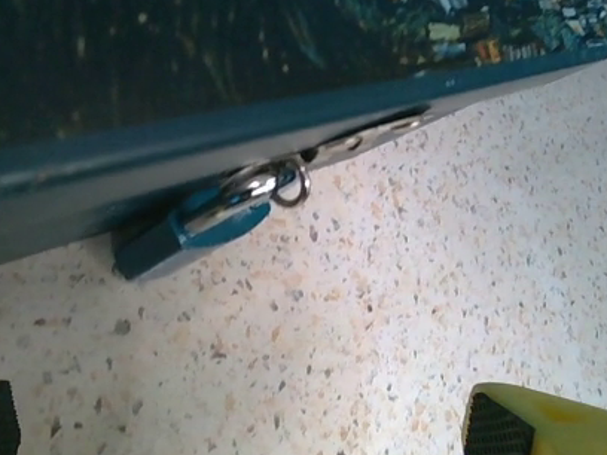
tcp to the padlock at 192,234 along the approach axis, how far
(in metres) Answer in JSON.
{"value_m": 0.019}
